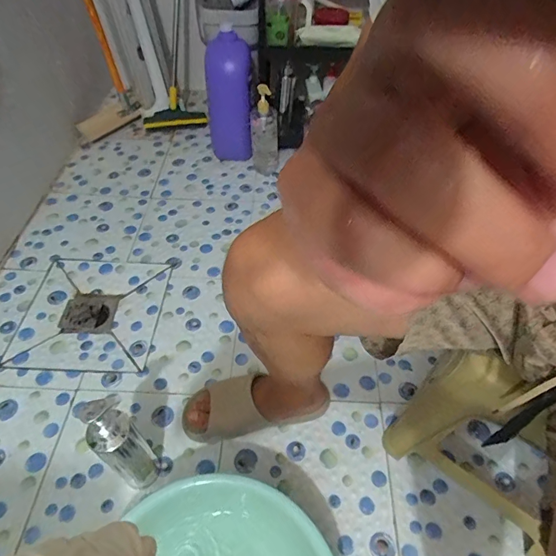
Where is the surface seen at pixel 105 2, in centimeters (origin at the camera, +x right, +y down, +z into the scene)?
(-53.3, -85.4, 127.7)

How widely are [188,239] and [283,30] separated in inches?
23.58

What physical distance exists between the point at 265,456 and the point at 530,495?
44.8cm

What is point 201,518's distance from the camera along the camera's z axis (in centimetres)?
63.2

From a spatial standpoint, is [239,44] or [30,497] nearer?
[30,497]

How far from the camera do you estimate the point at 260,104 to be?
3.667ft

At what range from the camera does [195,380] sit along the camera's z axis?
0.83 metres

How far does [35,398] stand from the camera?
798mm

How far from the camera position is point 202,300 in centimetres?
95.8

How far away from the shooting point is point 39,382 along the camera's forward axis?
0.82m

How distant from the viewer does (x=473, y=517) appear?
67.0 centimetres

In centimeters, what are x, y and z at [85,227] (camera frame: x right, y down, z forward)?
(-51.0, -13.3, 109.1)

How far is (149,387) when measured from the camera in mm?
812

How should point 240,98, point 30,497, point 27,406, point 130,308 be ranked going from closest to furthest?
1. point 30,497
2. point 27,406
3. point 130,308
4. point 240,98

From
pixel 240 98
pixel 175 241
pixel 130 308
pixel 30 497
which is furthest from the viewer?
pixel 240 98

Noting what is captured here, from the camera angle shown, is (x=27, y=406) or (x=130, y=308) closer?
(x=27, y=406)

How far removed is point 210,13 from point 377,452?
4.338 ft

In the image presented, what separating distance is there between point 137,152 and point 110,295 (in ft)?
1.77

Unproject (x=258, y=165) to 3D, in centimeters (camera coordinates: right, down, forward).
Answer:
(-5.8, -34.0, 124.5)

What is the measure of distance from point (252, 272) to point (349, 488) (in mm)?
515

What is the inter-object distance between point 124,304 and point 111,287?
0.07m

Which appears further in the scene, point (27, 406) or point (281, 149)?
point (281, 149)

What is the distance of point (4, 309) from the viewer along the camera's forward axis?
917 millimetres
